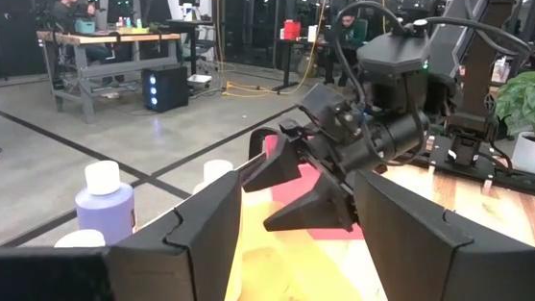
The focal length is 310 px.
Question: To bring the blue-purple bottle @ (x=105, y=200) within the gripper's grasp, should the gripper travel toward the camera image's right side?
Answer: no

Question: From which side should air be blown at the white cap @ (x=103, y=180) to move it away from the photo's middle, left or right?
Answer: right

